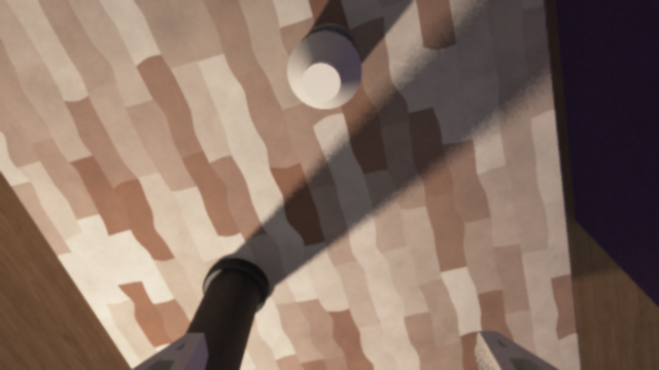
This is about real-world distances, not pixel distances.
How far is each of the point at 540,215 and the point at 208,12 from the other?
1.509ft

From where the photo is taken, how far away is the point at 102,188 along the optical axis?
55.8 centimetres

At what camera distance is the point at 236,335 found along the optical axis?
488 mm

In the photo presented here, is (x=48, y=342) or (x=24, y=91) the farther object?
(x=48, y=342)

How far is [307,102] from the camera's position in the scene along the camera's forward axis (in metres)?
0.386

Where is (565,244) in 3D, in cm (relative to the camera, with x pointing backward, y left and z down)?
(-55.9, -30.6, 7.7)

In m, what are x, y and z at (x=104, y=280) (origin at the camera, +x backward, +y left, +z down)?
(-0.619, 0.322, 0.136)

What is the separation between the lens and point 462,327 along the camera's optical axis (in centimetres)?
62.4

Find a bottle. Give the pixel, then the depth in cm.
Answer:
(323, 72), 33.3 cm

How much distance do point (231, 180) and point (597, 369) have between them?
1.623 meters

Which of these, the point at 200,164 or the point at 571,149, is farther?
the point at 571,149

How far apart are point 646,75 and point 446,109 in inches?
21.19

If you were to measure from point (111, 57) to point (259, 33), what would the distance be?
6.77 inches

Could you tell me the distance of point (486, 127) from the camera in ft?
1.643

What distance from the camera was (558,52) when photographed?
1.112 m

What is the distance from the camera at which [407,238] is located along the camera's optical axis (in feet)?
1.862

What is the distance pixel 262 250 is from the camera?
586 mm

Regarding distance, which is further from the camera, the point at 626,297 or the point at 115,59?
the point at 626,297
